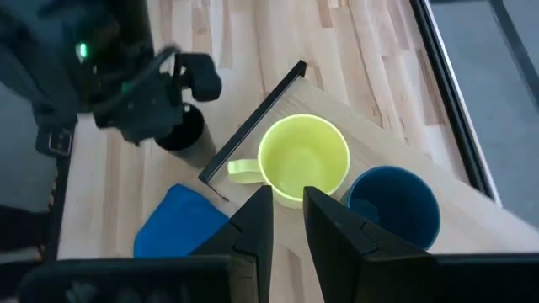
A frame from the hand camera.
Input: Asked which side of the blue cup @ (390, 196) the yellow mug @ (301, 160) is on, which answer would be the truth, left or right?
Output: left
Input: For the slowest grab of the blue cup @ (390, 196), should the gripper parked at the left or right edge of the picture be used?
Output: left
